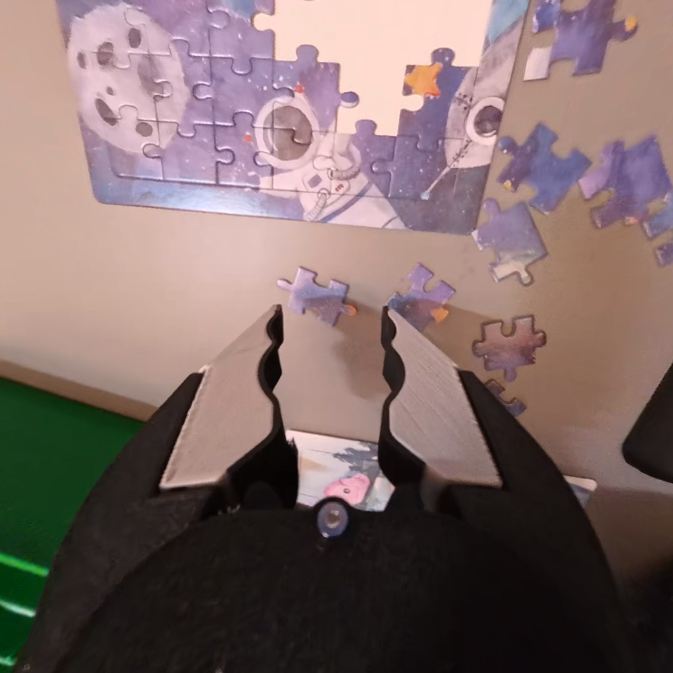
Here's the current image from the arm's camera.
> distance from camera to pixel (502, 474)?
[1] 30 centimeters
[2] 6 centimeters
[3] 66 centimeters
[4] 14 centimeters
[2] 6 centimeters
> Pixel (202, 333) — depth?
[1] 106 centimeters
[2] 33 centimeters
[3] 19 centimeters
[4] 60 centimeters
[3] 19 centimeters
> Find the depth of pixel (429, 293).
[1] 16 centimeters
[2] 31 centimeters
[1] 16 centimeters
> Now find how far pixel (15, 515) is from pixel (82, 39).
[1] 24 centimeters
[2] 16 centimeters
[1] 24 centimeters
